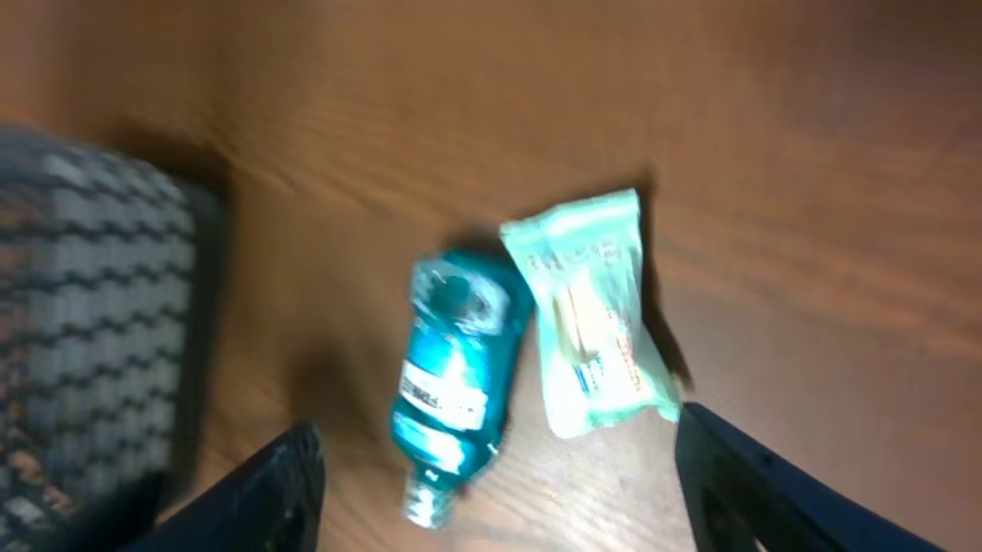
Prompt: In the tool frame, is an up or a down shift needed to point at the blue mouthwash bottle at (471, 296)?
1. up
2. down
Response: 2. down

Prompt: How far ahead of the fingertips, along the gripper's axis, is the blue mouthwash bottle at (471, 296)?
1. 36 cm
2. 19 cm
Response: 2. 19 cm

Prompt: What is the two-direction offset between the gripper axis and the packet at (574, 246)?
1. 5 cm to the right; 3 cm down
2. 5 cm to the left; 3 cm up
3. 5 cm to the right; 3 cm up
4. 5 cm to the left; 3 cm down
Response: 1. 5 cm to the right; 3 cm down

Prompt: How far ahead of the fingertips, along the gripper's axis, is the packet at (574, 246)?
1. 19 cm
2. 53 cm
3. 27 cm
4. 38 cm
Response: 1. 19 cm

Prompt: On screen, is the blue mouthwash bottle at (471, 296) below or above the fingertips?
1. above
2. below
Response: 1. above

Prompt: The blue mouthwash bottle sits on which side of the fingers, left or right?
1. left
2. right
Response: 1. left

